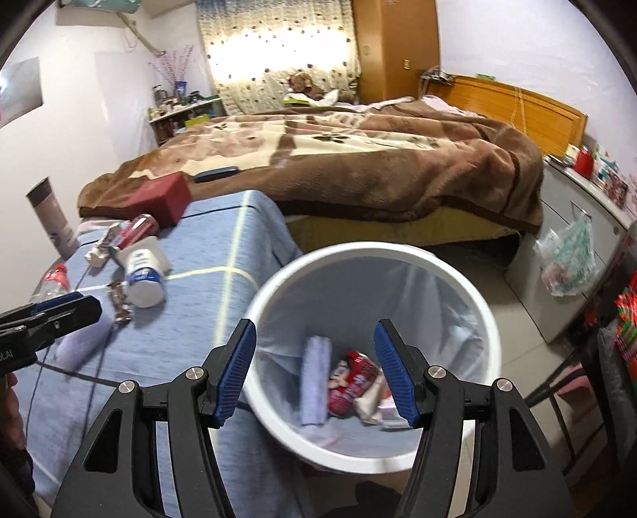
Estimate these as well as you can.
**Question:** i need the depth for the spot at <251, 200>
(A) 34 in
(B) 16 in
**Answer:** B

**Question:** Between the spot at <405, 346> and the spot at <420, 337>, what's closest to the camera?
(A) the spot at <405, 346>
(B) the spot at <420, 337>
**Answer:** A

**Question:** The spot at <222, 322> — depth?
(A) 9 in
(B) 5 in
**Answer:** A

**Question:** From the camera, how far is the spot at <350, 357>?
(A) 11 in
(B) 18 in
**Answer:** A

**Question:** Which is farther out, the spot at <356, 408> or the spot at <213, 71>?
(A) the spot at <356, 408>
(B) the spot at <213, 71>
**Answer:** B

